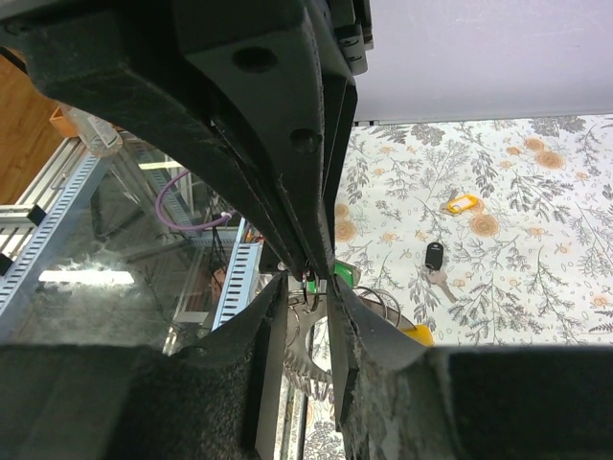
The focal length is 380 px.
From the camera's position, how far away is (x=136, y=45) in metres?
0.07

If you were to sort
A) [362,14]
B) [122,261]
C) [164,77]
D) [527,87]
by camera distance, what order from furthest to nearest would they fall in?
[527,87]
[122,261]
[362,14]
[164,77]

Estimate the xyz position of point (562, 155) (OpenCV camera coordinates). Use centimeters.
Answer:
(40.7, -12.6, 59.7)

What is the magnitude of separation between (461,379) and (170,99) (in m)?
0.07

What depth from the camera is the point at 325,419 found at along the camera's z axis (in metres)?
0.41

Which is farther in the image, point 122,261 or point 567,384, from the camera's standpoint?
point 122,261

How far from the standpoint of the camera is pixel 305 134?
95mm

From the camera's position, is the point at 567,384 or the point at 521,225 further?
the point at 521,225

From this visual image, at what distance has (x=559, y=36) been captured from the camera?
2.030ft

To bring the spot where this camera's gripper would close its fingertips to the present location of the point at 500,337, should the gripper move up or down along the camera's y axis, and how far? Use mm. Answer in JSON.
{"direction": "down", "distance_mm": 102}

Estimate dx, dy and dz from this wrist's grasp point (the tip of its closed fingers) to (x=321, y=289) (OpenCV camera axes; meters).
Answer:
(0.006, 0.005, 0.013)

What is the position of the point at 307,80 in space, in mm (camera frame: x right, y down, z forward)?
(0, -30, 74)

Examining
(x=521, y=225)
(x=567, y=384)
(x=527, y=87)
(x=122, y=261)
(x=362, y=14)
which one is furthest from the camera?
(x=527, y=87)

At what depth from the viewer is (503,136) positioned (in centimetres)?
64.3

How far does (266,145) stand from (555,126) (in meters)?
0.71

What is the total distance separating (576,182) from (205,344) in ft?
2.13

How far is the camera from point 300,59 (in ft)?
0.22

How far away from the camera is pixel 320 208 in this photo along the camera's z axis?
128mm

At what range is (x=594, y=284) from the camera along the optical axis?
1.507ft

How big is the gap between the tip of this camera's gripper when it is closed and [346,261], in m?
0.38

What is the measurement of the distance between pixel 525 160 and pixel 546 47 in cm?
21.0

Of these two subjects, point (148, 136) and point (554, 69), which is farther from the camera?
point (554, 69)

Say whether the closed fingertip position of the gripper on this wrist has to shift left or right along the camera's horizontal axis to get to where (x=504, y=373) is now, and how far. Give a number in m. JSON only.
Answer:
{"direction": "right", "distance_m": 0.018}

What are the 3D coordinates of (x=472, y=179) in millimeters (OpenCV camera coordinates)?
(258, -87, 592)

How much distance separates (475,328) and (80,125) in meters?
0.75

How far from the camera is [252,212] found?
0.12 meters

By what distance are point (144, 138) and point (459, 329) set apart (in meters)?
0.44
